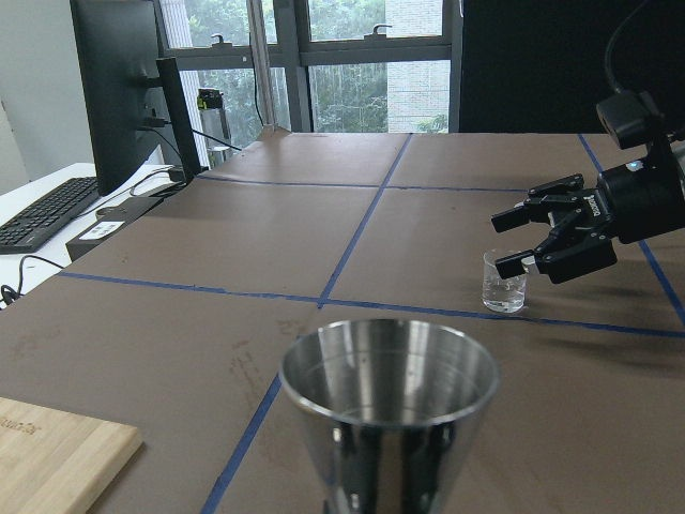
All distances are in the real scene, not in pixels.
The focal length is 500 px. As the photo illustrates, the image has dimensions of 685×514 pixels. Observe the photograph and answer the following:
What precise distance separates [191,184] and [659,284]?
83.5 cm

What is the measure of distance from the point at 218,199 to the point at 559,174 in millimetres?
646

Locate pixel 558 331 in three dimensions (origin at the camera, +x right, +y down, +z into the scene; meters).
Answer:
(0.227, 0.075, 0.525)

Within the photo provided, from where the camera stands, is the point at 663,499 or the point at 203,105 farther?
the point at 203,105

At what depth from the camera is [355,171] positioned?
40.66 inches

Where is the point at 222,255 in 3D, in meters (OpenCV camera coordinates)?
(-0.178, -0.007, 0.732)

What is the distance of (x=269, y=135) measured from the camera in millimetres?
1322

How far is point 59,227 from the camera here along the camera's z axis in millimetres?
1107

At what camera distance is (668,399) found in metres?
0.431

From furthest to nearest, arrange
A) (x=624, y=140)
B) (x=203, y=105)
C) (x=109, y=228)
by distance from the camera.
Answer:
(x=203, y=105), (x=109, y=228), (x=624, y=140)

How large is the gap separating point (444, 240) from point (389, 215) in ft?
0.410

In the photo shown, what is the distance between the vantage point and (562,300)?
0.576 m

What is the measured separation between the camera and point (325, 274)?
662 mm

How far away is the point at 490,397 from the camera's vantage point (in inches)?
10.17

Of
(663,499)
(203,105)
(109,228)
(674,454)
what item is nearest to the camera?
(663,499)

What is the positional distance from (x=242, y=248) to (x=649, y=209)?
0.520 metres

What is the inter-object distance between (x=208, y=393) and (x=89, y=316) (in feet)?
0.755

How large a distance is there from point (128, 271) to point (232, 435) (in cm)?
37.1

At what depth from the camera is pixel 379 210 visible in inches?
33.31

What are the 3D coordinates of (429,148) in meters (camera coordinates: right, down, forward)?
(0.200, -0.257, 1.149)

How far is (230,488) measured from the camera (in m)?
0.380

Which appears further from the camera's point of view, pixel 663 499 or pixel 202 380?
pixel 202 380

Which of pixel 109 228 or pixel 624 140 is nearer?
pixel 624 140
